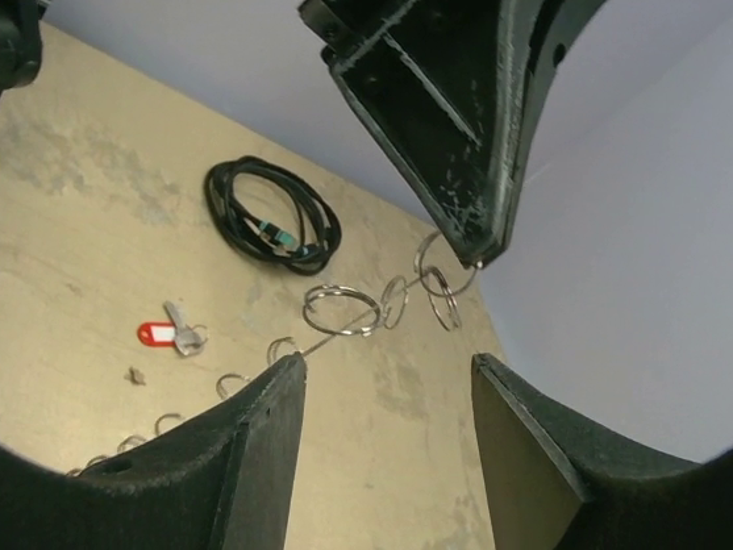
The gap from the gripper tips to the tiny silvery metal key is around 15.1 inches.
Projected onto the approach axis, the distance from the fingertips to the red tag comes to 7.2 inches.
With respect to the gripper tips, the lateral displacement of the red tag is 7.7 inches left.
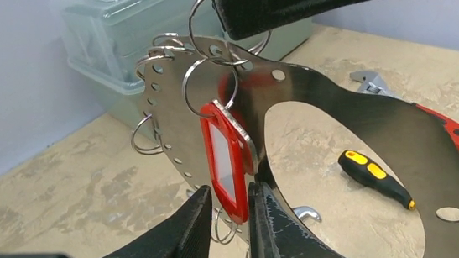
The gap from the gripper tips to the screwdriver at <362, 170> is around 11.6 inches.
